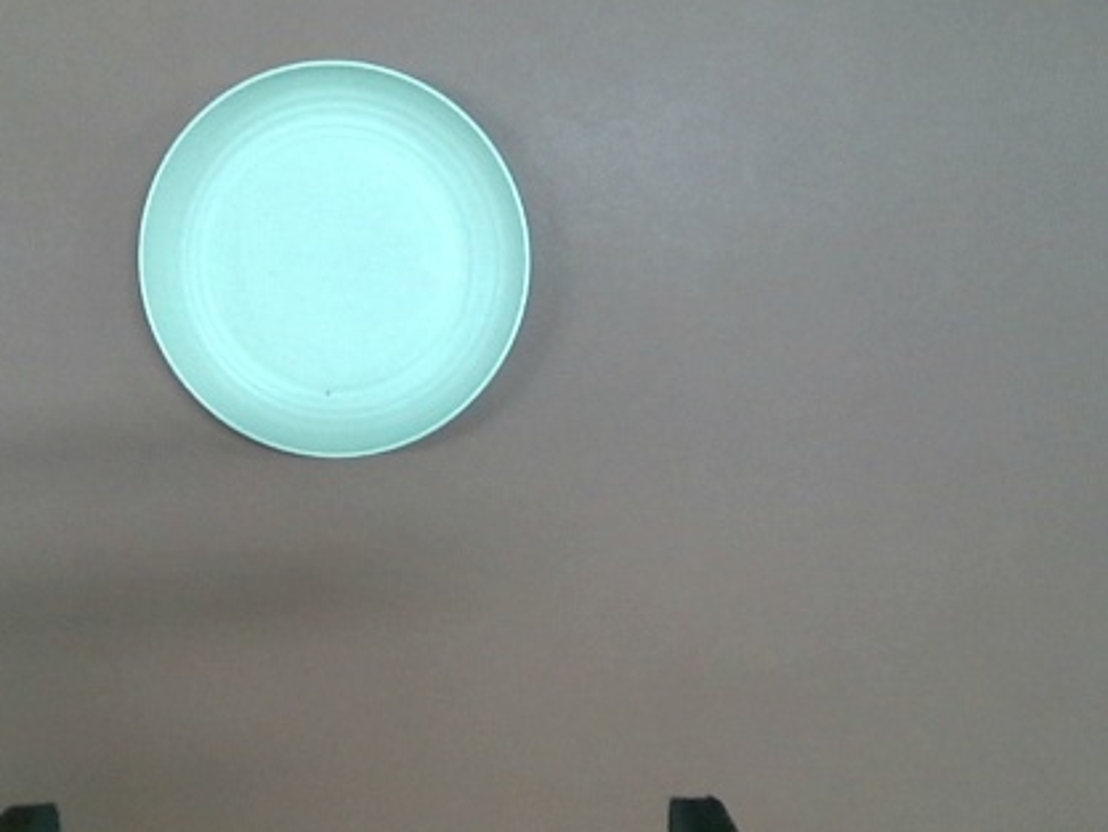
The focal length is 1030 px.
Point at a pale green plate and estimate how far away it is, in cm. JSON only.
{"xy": [336, 229], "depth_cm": 60.5}
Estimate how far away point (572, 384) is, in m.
0.623
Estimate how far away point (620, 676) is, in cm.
65.3
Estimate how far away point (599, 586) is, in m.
0.643
